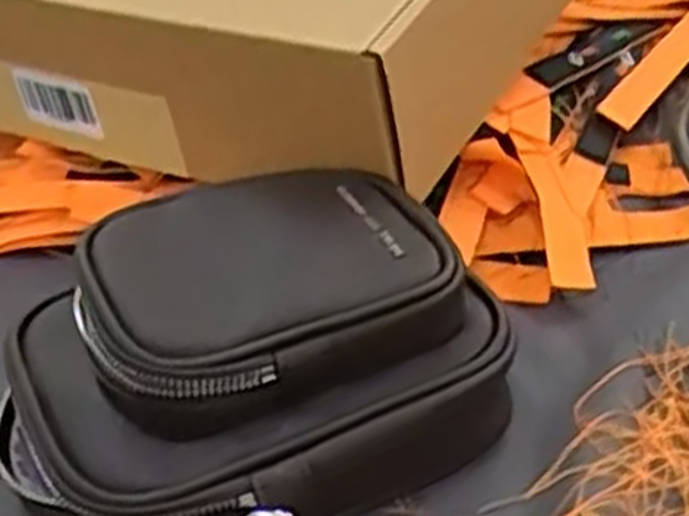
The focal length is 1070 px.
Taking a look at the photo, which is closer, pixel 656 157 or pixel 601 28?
pixel 656 157

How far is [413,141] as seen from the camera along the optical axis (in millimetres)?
446

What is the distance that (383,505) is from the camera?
39.2cm

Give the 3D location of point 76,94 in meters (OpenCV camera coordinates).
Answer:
(-0.123, -0.075, 0.498)

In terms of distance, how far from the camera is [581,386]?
0.421 meters

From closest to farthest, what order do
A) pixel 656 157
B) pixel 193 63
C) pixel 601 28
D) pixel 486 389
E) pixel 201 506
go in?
pixel 201 506
pixel 486 389
pixel 193 63
pixel 656 157
pixel 601 28

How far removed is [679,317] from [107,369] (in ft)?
0.791

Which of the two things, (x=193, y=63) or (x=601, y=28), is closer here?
(x=193, y=63)

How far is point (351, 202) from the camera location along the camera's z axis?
1.345 feet

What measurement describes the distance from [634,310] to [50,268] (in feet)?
0.902

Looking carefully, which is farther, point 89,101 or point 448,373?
point 89,101

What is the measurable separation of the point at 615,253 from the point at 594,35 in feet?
0.540

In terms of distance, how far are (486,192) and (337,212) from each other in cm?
11.4

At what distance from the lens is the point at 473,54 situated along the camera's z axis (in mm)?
459

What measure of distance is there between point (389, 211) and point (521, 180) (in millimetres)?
113

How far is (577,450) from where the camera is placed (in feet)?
1.298

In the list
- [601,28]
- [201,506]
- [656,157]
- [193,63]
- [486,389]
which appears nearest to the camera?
[201,506]

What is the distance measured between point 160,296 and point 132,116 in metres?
0.161

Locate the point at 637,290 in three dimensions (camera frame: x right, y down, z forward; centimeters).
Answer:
(13.0, 1.4, 47.2)

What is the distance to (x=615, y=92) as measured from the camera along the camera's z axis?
0.564m

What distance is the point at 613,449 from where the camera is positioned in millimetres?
396

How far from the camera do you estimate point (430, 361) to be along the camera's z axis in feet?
1.274

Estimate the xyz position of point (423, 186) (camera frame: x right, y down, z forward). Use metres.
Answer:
(0.034, -0.031, 0.457)
